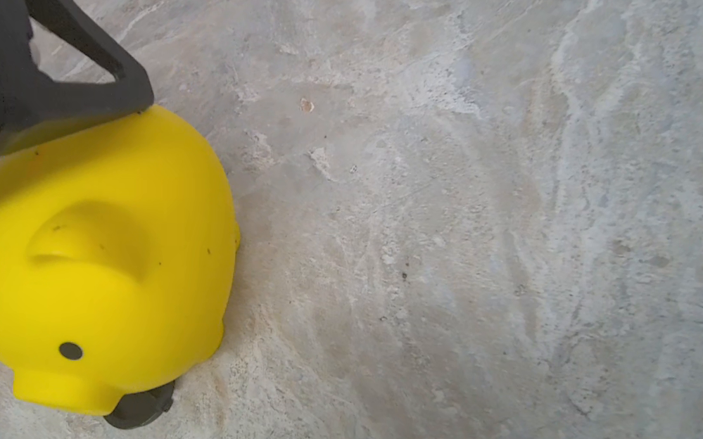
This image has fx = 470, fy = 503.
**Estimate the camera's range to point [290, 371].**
20.3 centimeters

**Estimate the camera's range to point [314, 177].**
25.2 centimeters

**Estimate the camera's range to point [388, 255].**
22.4 centimeters

